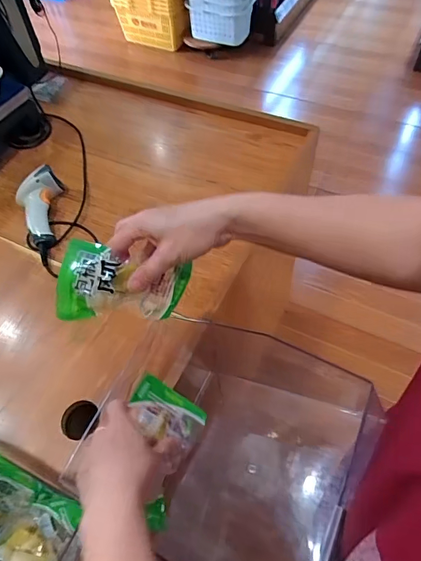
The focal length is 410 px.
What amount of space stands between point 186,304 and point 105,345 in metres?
0.136

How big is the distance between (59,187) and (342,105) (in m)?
1.839

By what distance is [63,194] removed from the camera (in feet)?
2.622

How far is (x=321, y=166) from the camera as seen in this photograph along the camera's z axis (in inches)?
74.15

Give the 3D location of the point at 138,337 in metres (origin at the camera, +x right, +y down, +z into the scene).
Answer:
(-0.109, 0.087, 0.620)

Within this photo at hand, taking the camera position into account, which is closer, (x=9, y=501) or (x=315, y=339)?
(x=9, y=501)

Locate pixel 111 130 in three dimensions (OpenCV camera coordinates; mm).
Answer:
(-223, -338, 916)

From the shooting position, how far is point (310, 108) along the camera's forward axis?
213.0 cm

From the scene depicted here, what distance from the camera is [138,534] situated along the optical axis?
285 millimetres

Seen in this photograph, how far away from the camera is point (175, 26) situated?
2.449m

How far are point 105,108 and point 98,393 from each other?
0.691 m

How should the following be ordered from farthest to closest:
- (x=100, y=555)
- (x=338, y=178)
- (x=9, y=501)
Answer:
(x=338, y=178)
(x=9, y=501)
(x=100, y=555)

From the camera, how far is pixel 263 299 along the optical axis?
144.9 cm

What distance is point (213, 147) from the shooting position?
849 millimetres

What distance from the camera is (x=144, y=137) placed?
0.891 m

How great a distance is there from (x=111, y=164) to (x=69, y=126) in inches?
6.71

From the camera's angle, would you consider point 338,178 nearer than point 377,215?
No

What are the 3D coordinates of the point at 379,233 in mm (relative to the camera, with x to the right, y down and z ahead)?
(141, -39, 341)

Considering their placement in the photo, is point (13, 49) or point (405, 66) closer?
point (13, 49)

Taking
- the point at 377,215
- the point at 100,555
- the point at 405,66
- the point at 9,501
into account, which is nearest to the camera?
the point at 100,555

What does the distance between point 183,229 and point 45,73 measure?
91.7 cm

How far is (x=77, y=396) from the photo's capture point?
580mm

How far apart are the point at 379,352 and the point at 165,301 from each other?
110.9 centimetres
